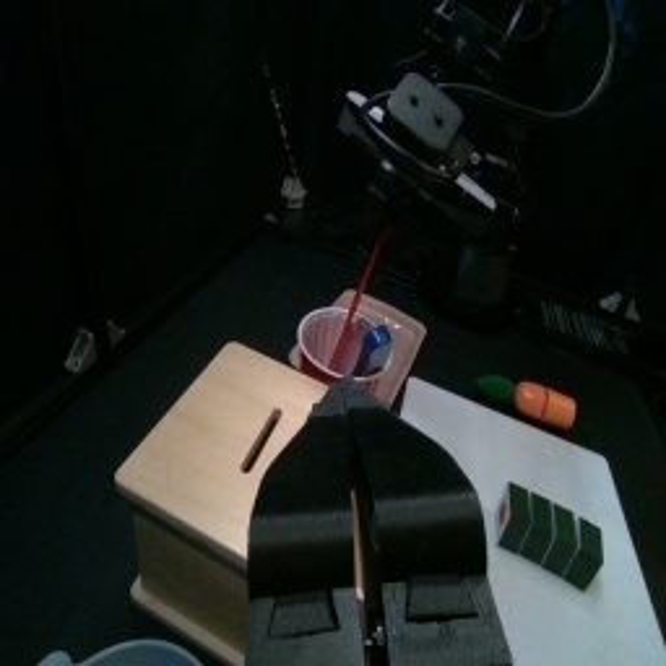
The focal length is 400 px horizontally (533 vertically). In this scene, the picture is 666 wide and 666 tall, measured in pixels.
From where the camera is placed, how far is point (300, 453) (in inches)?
3.96

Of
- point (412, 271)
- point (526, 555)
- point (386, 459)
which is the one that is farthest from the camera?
point (412, 271)

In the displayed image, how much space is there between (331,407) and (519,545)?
35.0 centimetres

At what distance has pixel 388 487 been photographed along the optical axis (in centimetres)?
8.5

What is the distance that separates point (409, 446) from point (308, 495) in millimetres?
28

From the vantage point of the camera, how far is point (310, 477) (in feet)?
0.29

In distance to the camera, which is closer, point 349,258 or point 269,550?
point 269,550

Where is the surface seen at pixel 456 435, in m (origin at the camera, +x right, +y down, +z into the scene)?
(0.149, 0.093, 0.492)

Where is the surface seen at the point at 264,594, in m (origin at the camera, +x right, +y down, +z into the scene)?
(-0.013, 0.035, 0.072)

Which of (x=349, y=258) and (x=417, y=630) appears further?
(x=349, y=258)

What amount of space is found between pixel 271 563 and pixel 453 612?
3.2 cm

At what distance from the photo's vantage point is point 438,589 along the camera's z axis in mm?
70

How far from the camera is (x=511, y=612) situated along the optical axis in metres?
0.07

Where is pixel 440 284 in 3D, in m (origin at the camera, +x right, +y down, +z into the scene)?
(0.186, -0.066, 0.707)

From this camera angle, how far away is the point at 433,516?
0.240ft

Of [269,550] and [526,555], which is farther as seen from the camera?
[526,555]

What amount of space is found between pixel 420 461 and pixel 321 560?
0.102 ft

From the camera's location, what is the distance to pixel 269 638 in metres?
0.07

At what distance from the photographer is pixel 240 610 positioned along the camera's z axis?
69mm

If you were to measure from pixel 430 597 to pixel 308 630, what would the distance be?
21 mm

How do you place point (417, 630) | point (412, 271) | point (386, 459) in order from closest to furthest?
point (417, 630)
point (386, 459)
point (412, 271)

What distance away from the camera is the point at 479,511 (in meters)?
0.07
